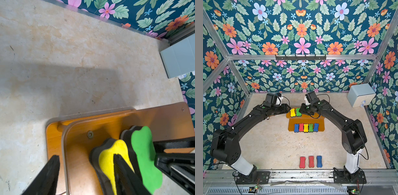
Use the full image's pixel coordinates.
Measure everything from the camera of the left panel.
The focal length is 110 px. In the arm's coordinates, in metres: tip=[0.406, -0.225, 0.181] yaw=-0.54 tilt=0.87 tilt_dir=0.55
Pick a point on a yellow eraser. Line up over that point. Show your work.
Yellow eraser: pixel (108, 156)
Spot straight below the gripper: (78, 155)
Gap right in the picture: about 0.022 m
Gap up in the picture: about -0.001 m
Picture right, in the arm's axes = (cos(yaw), sin(yaw)) = (cos(-0.54), sin(-0.54)) = (0.858, -0.514)
Picture up, in the arm's axes = (-sin(yaw), cos(yaw)) = (0.514, 0.858)
Move = gap right * picture right + gap up * picture up = 0.022 * (0.858, -0.514) + (-0.001) * (0.514, 0.858) = (0.018, -0.012) m
New position = tip + move = (0.406, -0.225) + (0.018, -0.012) = (0.424, -0.237) m
Distance to move = sqrt(0.018^2 + (-0.012)^2) = 0.022 m
Lined up before moving (within 0.02 m)? 0.022 >= 0.02, so no
